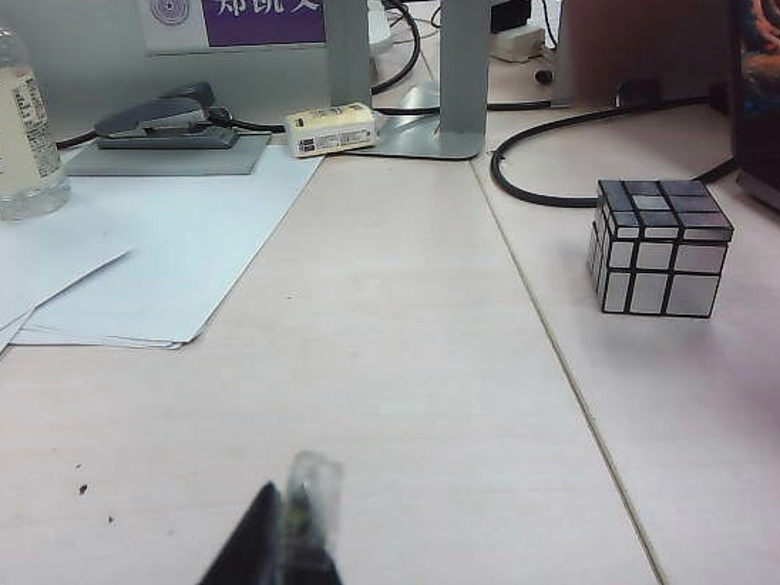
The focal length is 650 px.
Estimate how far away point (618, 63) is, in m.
0.656
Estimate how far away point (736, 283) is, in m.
0.389
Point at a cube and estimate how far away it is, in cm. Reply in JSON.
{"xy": [662, 235], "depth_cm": 34.0}
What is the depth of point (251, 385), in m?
0.337
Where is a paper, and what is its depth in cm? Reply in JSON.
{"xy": [197, 229], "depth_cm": 48.7}
